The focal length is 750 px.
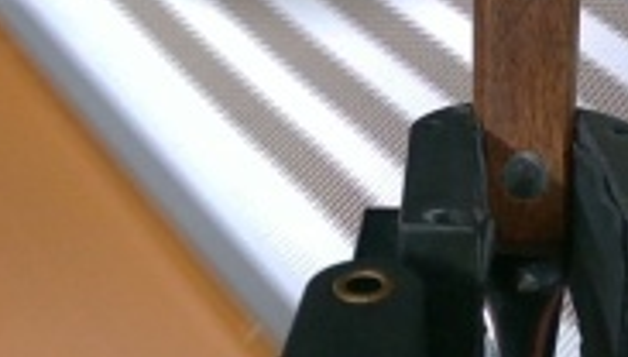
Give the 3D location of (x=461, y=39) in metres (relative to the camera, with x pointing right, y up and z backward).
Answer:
(0.042, 0.040, -0.208)

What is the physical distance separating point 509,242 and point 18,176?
0.19 meters

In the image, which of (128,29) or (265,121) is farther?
(128,29)

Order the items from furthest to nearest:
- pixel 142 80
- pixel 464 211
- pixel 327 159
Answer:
pixel 142 80, pixel 327 159, pixel 464 211

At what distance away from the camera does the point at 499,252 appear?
0.09m

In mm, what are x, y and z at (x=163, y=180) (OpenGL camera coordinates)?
(-42, 0, -227)

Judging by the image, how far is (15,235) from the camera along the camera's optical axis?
0.765ft

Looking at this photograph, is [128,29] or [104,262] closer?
[104,262]

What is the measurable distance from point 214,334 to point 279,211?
0.04 meters

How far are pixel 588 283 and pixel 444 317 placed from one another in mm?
19

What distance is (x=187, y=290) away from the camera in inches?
8.17

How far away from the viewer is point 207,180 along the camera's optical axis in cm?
22.2

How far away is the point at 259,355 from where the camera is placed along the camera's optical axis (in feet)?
0.64

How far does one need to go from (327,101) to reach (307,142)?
0.01 metres

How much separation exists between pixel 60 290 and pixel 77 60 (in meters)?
0.08

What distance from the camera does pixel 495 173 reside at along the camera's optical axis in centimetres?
8.7

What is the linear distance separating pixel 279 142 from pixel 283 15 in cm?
4.2

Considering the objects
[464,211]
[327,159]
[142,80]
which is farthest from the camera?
[142,80]

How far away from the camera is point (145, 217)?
219 mm

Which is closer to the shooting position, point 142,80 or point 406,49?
point 406,49

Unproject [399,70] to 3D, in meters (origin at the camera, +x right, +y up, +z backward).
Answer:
(0.025, 0.031, -0.212)

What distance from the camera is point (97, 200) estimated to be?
0.23 metres

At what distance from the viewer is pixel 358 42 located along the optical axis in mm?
220
